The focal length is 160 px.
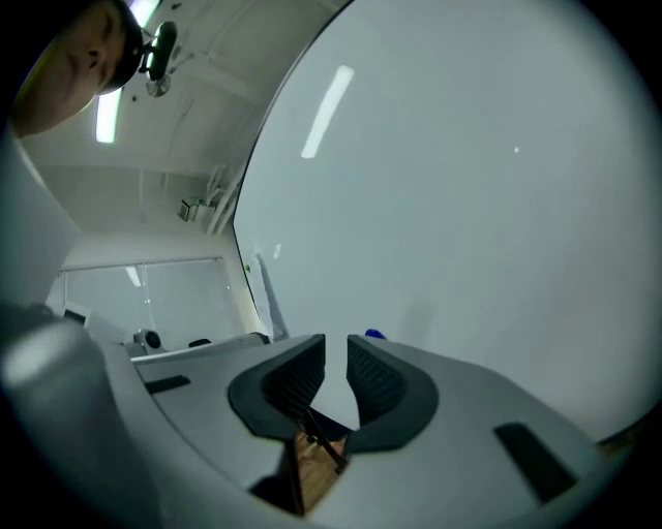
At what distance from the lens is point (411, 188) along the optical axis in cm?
14.1

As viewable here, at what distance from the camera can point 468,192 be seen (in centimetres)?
10.6

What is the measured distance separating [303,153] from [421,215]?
22.4cm

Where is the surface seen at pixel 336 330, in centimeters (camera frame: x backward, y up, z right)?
(-26.6, -12.3, 0.4)

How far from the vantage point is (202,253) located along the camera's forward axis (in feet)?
6.640

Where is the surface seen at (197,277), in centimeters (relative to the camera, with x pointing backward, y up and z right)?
(-184.9, -23.5, -200.3)

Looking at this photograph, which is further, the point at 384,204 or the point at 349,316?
the point at 349,316

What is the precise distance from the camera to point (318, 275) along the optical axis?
0.272 m

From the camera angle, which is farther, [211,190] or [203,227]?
[203,227]

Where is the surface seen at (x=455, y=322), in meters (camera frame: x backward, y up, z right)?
(-0.132, -0.064, 0.125)

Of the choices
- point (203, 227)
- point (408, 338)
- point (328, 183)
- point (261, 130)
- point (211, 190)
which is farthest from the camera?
point (203, 227)

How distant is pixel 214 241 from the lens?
2258 mm

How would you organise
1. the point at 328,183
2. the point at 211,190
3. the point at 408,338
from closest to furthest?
the point at 408,338
the point at 328,183
the point at 211,190

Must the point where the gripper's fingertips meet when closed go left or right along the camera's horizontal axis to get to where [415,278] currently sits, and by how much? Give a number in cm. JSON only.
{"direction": "right", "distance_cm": 9.4}

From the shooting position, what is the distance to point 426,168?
0.125m

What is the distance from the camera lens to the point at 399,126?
0.129m

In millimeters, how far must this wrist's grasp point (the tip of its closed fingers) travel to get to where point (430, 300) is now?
117

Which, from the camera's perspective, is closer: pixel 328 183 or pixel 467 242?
pixel 467 242

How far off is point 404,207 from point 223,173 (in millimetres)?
2473

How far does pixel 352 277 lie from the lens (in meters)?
0.219

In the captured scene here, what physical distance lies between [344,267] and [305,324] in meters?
0.196

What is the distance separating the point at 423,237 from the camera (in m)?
0.143

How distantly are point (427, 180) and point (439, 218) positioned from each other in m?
0.039

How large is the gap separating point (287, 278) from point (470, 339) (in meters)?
0.348

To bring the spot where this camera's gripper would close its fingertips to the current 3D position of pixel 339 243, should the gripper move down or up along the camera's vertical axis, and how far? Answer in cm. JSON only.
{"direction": "up", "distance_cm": 7.9}

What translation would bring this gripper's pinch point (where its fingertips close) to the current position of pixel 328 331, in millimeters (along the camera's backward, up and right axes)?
(-177, -80, -5)

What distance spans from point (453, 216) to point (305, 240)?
0.226 metres
